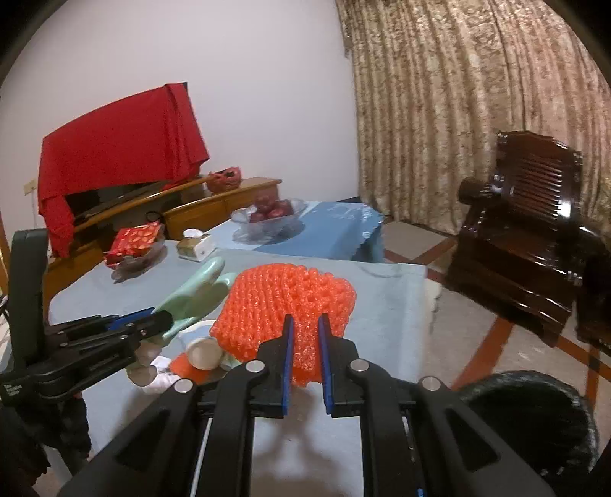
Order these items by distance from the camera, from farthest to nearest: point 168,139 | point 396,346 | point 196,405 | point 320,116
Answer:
1. point 320,116
2. point 168,139
3. point 396,346
4. point 196,405

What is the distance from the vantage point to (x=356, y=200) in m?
2.636

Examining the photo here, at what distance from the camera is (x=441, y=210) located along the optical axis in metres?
1.860

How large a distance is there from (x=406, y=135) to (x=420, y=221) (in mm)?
842

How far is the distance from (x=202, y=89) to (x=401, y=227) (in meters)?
2.110

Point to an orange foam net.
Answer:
(290, 302)

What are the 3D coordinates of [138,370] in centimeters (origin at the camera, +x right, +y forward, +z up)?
(-15.4, 15.8, -10.1)

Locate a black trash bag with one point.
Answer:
(535, 417)

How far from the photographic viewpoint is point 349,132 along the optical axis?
2255mm

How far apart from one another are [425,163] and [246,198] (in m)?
1.594

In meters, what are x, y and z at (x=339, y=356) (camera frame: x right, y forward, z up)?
(0.014, 0.090, -0.040)

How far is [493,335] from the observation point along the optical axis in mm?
811

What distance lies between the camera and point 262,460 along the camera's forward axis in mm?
189

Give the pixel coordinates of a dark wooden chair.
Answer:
(527,236)

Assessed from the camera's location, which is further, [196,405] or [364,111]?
[364,111]

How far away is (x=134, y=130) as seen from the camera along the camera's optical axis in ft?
3.209

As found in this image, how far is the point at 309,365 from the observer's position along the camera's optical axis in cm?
11.4

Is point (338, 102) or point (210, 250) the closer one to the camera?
point (210, 250)

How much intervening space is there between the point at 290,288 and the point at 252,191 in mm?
1471

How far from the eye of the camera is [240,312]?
155 millimetres
